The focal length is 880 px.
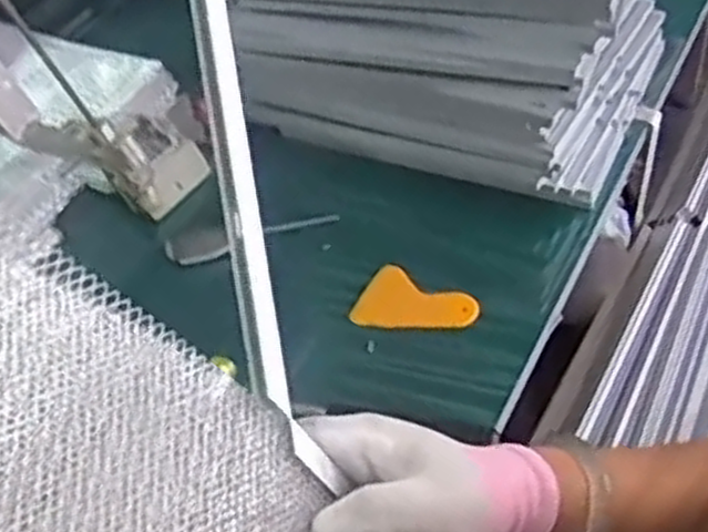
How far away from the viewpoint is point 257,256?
14.33 inches

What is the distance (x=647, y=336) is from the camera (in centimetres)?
108.6

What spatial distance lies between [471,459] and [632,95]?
1.887ft

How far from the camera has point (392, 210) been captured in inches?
35.34

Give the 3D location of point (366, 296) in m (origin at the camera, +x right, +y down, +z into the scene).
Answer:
(0.011, 0.026, 0.764)

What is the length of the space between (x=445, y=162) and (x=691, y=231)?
31.1cm

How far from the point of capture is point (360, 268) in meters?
0.998

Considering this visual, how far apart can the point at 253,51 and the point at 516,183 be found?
10.71 inches

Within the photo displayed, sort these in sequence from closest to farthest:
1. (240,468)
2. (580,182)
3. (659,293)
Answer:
1. (240,468)
2. (580,182)
3. (659,293)

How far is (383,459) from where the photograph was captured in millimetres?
383

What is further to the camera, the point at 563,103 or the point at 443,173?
the point at 443,173

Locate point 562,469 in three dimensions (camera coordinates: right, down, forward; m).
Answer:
(0.105, 0.103, 0.436)

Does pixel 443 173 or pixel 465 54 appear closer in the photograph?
pixel 465 54

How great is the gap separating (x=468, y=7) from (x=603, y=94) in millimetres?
200

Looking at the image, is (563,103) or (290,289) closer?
(563,103)

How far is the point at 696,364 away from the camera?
107.7cm

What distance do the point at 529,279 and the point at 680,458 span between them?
0.427m

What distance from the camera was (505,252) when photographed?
2.857 ft

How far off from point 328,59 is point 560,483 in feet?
1.603

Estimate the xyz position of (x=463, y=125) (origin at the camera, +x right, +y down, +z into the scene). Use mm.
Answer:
(98, -124, 785)

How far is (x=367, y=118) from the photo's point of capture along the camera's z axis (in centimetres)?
84.4

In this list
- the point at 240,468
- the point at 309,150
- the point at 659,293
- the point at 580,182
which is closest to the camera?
the point at 240,468

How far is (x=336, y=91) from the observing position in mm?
827
